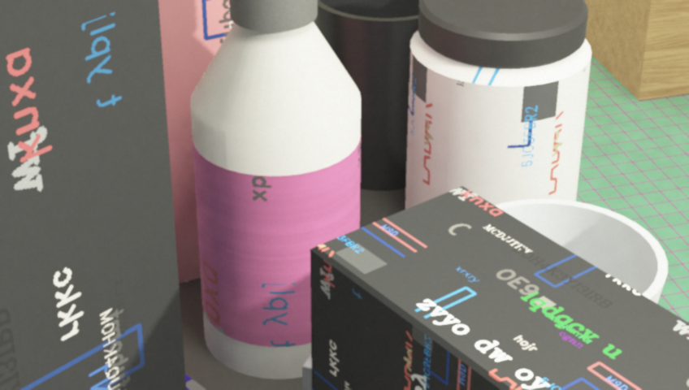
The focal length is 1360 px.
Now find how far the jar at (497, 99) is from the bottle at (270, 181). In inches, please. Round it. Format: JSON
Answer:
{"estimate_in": 4}
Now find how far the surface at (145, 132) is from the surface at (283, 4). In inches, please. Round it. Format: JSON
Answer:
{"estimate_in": 9}
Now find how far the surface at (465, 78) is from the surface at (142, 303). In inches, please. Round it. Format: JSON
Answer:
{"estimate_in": 12}
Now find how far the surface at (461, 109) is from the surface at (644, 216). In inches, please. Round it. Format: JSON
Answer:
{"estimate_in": 63}
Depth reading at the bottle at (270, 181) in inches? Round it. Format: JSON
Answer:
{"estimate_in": 18}
